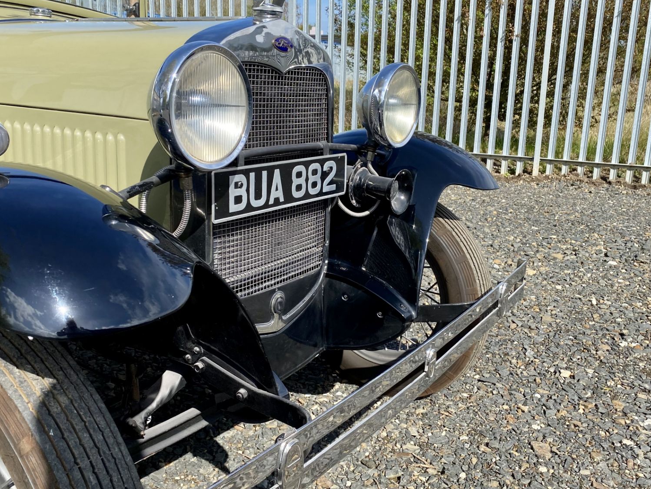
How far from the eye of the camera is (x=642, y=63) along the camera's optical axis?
668 centimetres

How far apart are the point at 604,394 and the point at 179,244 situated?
6.48 ft

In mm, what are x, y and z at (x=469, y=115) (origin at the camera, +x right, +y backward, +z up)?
(1760, -8176, 1568)

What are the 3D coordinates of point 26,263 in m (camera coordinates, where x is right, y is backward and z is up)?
(-0.57, -1.29, -0.04)

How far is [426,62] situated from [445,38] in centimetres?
88

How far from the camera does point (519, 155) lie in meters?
6.61

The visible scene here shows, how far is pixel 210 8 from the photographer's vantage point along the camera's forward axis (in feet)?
25.5

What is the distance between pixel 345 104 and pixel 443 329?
574 centimetres

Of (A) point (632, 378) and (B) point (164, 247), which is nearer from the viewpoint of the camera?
(B) point (164, 247)

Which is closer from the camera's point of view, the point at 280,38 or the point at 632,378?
the point at 280,38

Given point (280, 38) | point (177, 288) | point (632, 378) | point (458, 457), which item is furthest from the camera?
point (632, 378)

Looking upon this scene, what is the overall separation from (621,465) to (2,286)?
198cm

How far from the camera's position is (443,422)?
2496 millimetres

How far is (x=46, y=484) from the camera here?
1.27 metres

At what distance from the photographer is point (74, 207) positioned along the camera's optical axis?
143 cm

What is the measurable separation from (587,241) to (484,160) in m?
2.41

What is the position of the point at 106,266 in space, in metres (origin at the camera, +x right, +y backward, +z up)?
(-0.43, -1.34, -0.04)

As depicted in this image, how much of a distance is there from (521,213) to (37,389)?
15.4 ft

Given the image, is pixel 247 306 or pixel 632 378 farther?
pixel 632 378

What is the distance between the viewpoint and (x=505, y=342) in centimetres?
314

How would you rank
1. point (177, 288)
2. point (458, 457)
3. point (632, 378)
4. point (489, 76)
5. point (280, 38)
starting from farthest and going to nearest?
point (489, 76) → point (632, 378) → point (458, 457) → point (280, 38) → point (177, 288)

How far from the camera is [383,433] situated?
95.1 inches

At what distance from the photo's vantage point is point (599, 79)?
325 inches
